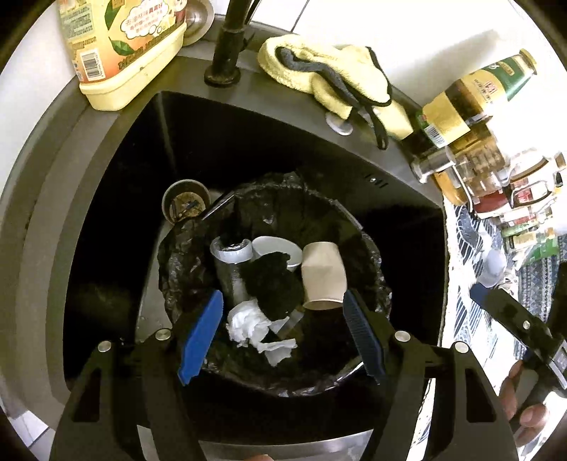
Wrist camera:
> Please compare the paper cup @ [323, 275] and pixel [197, 336] and say which is nearer to the camera. Reply in plain English.
Pixel [197, 336] is closest.
> Calculate the distance from the bin @ [184, 248] to the grey tube @ [230, 262]. I need it in millimetres. Reply in plain English.
Around 74 millimeters.
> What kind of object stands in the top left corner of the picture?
A yellow bottle
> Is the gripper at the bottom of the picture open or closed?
Open
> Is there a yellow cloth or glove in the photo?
Yes, there is a yellow cloth or glove in the photo.
> When you look at this picture and think about how far things are from the camera, which would you say is nearer, the small dirty cup @ [186, 204] or the black sink @ [117, 199]? Reply in plain English.
The black sink is nearer the lens.
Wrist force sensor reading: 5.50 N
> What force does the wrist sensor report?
5.50 N
